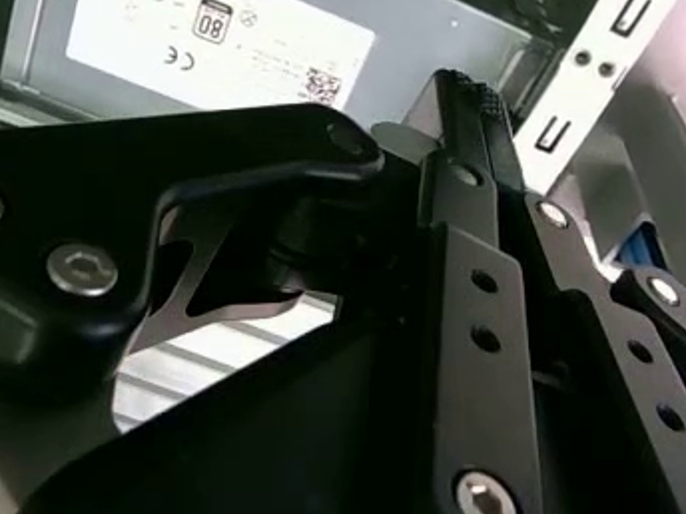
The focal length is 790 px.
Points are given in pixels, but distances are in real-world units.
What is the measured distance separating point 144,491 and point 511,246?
0.07 m

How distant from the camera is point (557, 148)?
20.8cm

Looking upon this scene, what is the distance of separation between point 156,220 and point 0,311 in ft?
0.07

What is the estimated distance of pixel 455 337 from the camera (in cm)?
8.3

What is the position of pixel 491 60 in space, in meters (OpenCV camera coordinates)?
(0.041, -0.054, 0.209)

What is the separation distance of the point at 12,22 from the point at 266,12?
0.232 feet

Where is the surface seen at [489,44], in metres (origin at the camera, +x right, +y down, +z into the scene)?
(0.040, -0.057, 0.206)

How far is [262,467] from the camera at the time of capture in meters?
0.07

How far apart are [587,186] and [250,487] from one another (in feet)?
1.21

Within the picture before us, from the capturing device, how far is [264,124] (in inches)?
4.33

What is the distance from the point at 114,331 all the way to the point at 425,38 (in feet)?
0.51

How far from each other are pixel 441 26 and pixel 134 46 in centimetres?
8.5

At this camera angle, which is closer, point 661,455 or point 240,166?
point 661,455

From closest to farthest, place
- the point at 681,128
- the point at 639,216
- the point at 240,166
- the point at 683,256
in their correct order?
the point at 240,166, the point at 683,256, the point at 681,128, the point at 639,216

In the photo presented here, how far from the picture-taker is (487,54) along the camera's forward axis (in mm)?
208

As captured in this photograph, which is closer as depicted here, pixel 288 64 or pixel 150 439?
pixel 150 439

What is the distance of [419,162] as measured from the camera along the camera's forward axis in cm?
12.9

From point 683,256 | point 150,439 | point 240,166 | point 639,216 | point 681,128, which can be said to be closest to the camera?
point 150,439

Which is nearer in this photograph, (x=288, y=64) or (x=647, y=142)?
(x=288, y=64)

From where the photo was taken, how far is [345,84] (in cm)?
21.8

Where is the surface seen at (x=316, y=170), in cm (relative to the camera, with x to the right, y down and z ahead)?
(-0.3, -1.2, 10.6)

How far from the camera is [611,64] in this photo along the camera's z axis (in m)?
0.19

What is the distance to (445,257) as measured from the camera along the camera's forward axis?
0.10 meters
